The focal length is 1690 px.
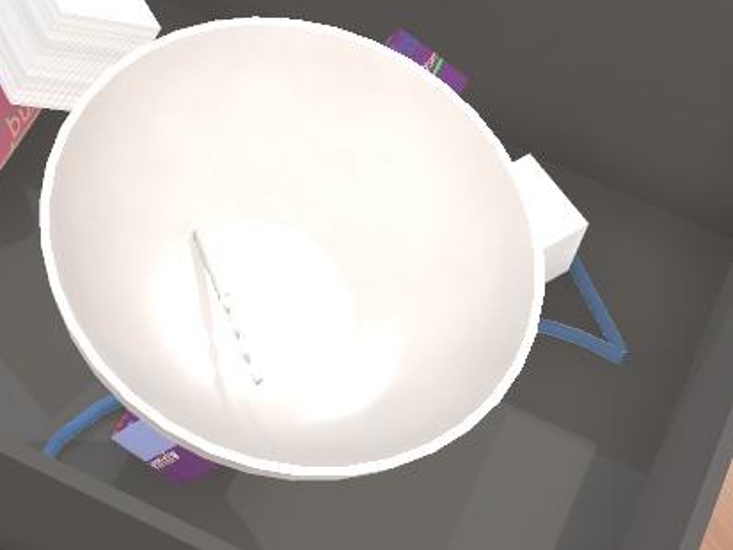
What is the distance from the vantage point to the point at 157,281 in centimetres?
59.9

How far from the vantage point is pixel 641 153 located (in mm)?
748

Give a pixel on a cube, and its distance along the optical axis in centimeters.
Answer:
(59, 22), 65.2 centimeters

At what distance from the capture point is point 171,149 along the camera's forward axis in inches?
23.88

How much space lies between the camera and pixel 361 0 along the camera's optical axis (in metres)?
0.74

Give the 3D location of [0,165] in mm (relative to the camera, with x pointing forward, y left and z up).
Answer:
(714, 156, 47)

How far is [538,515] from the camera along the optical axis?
2.280 feet

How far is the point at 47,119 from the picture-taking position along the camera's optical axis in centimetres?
76.1

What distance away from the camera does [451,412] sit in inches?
22.26

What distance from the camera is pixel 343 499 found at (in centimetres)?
68.8
